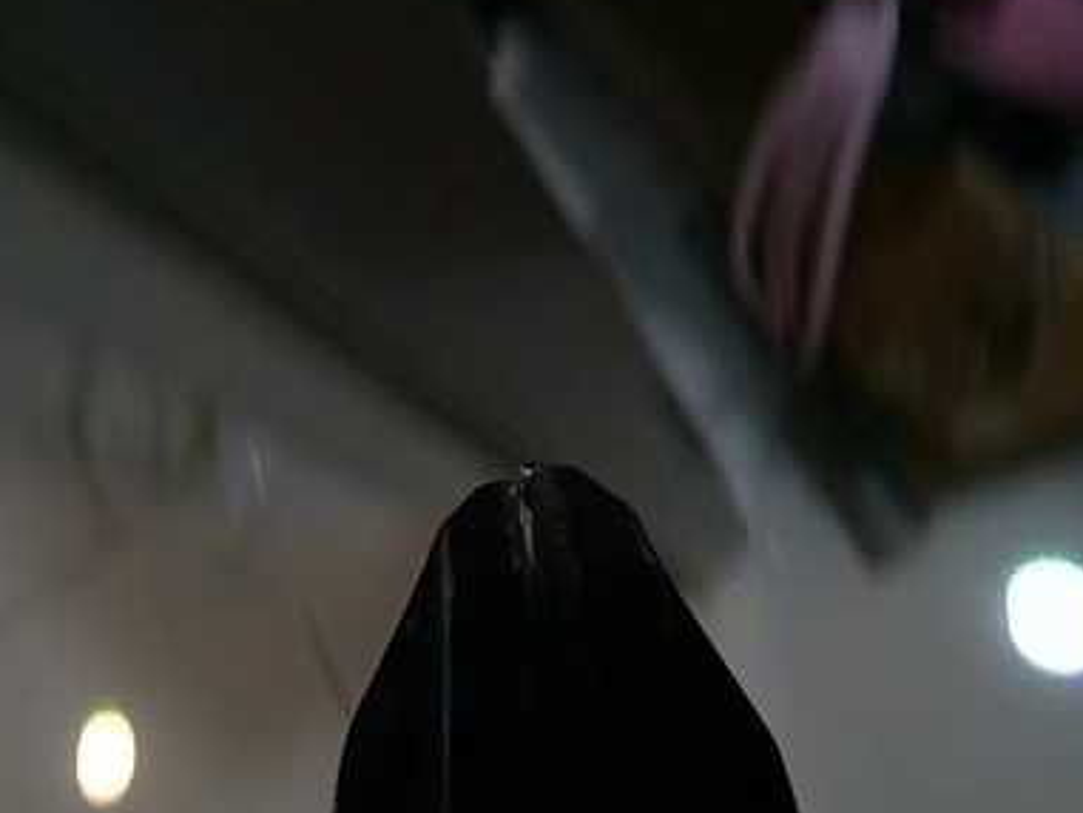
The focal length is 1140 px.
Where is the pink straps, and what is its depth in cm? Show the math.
Pixel: (800, 183)
Opposite edges: (748, 146), (864, 175)
Size in the image = √((864 − 748)² + (175 − 146)²) = 120 px
Physical size ≈ 4.6 cm
Distance = focal length × physical size ÷ size in the image = 1140 × 4.6 ÷ 120 = 43.7 cm
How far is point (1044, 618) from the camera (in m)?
0.675
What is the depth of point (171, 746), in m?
0.838
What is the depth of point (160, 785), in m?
0.832
